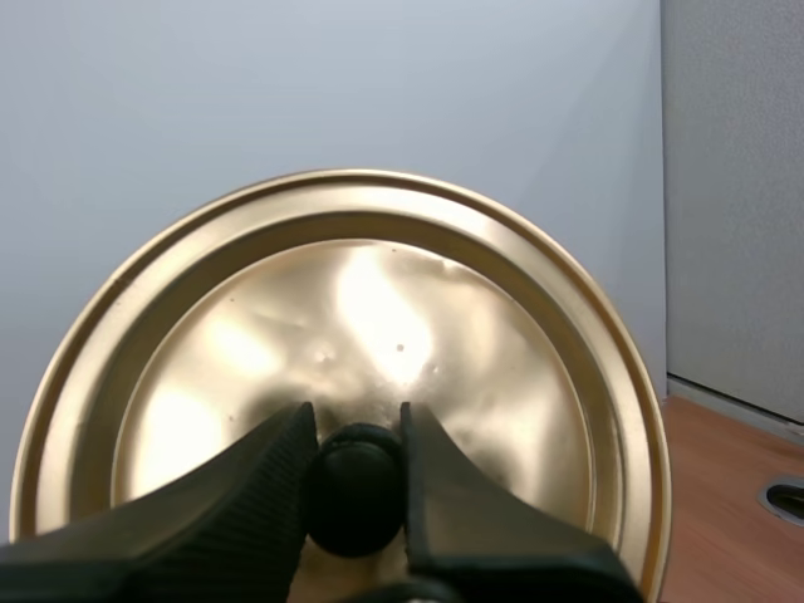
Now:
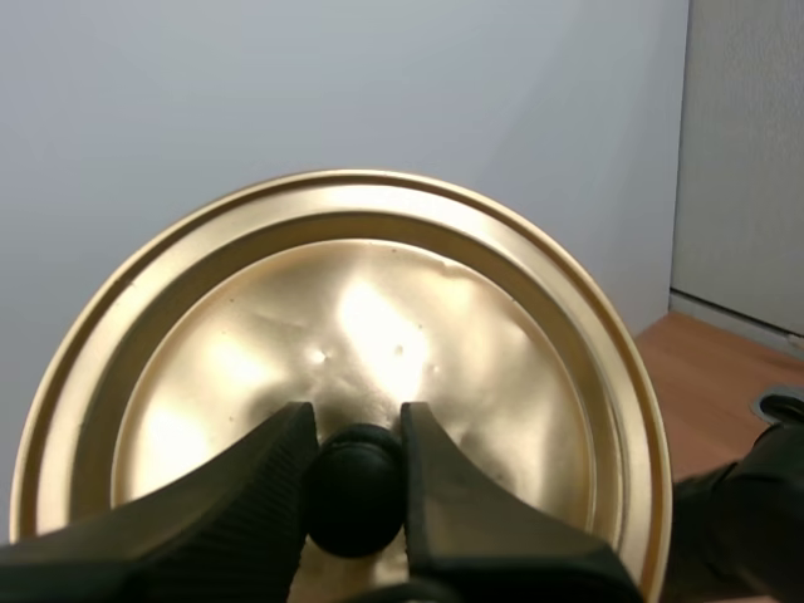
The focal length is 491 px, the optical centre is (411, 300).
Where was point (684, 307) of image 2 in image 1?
[682, 392]
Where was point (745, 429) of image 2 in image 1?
[752, 521]
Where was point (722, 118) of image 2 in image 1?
[704, 214]
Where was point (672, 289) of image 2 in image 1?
[669, 374]
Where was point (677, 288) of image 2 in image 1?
[674, 373]
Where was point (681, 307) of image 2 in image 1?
[680, 392]
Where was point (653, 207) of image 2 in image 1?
[645, 295]
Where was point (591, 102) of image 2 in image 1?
[580, 200]
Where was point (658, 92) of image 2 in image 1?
[643, 190]
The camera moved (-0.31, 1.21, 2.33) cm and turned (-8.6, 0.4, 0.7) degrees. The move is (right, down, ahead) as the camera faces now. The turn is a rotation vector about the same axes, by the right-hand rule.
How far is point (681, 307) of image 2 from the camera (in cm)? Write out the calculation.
Match in image 1: (680, 392)
Lens distortion: small
With the camera's turn undone = (680, 392) rotated by (8.6, -0.4, -0.7) degrees = (672, 314)
Shift in x = 672 − 681 = -9 px, too small to triangulate
Depth ≈ 81.5 cm
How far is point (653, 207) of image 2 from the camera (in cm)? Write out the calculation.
Match in image 1: (645, 295)
Lens distortion: small
With the camera's turn undone = (645, 295) rotated by (8.6, -0.4, -0.7) degrees = (643, 218)
Shift in y = 218 − 207 = 11 px
Pixels from centre = 218 − 300 = -82 px
Depth = (focal length × move down − pixels from centre × move ahead) ÷ shift = (491 × 1.21 − (-82) × 2.33) ÷ 11 = (594.11 − (-191.06)) ÷ 11 = 785.17 ÷ 11 = 71.4 cm
